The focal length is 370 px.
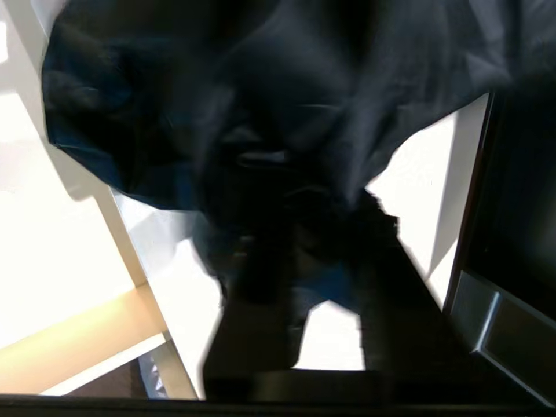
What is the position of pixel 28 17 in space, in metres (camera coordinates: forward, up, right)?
(0.226, 0.115, -0.151)

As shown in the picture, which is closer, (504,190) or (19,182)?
(19,182)

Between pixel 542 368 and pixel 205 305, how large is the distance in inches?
23.21

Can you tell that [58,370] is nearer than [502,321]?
Yes

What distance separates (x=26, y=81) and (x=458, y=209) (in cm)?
36.4

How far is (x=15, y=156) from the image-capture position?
0.25 metres

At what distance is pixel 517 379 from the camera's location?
0.60 m

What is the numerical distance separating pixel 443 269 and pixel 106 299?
0.34 m

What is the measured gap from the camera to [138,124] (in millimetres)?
119

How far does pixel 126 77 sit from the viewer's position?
11.4 centimetres

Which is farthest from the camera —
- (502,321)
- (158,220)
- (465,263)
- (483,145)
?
(502,321)

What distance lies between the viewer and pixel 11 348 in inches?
12.09

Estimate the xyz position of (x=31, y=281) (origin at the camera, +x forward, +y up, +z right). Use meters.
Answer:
(0.292, -0.057, -0.193)

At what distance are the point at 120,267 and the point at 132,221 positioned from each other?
174 millimetres

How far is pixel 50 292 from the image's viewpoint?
0.997 feet

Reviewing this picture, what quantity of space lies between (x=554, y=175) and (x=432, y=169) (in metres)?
0.17

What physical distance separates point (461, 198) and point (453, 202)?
0.01 meters

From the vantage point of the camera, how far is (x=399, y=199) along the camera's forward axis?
0.972ft

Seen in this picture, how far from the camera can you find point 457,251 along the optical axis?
436mm

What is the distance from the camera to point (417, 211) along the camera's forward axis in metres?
0.32

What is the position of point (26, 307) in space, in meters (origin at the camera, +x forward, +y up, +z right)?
(0.300, -0.080, -0.202)

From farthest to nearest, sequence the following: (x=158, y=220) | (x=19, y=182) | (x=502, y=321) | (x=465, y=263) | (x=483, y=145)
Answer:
(x=502, y=321)
(x=465, y=263)
(x=483, y=145)
(x=19, y=182)
(x=158, y=220)

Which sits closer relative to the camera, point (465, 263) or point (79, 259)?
point (79, 259)
